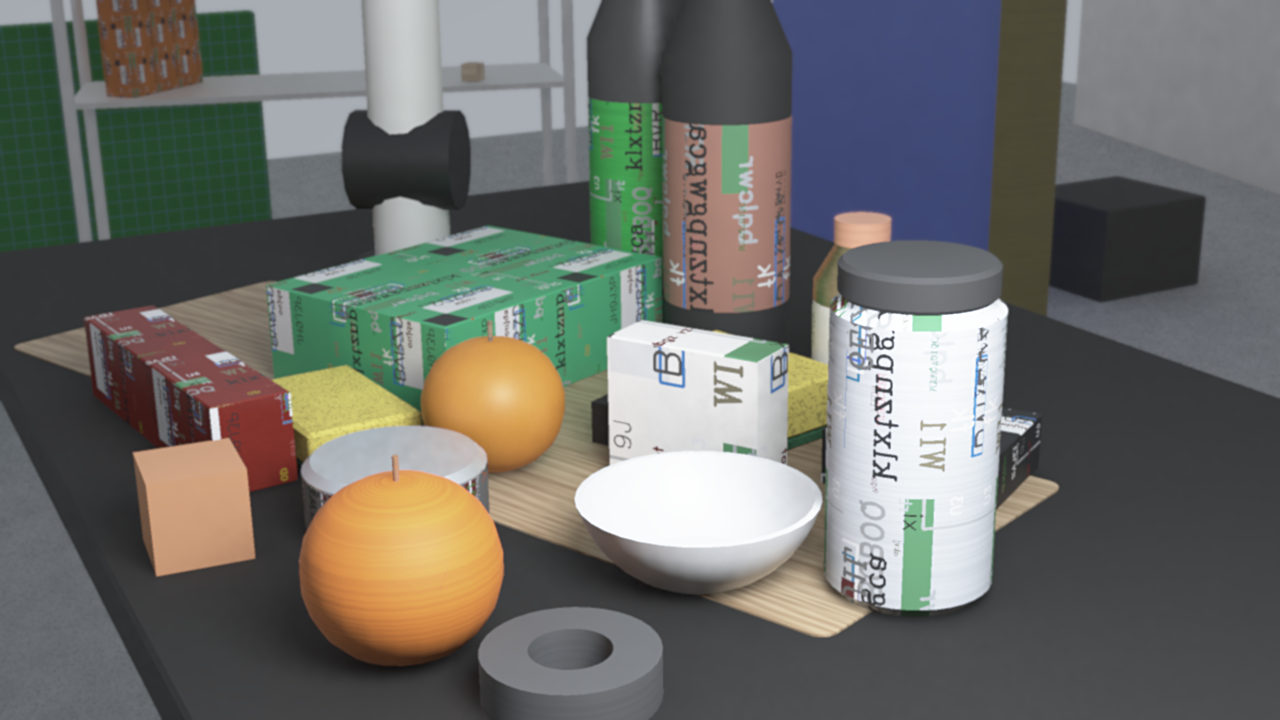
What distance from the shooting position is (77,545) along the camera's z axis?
0.792 metres

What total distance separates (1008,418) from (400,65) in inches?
18.36

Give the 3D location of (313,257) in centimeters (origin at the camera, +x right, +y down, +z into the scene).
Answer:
(-25.3, -7.9, 124.9)

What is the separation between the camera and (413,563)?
590 mm

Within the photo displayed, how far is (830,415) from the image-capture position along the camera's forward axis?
2.152ft

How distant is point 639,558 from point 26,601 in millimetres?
1805

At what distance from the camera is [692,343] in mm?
768

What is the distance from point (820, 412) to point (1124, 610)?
0.225 meters

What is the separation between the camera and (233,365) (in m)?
0.833

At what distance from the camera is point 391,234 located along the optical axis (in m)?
1.069

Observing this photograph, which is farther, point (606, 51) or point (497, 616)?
point (606, 51)

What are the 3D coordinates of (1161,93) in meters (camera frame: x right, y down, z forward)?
(1.676, -0.856, 5.181)

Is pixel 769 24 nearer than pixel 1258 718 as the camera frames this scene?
No

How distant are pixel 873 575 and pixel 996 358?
10.1cm

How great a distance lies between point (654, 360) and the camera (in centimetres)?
77.2

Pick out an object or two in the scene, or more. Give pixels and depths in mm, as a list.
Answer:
- cube (194, 506): 705 mm

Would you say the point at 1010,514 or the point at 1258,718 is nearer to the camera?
the point at 1258,718

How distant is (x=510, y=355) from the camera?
31.16 inches
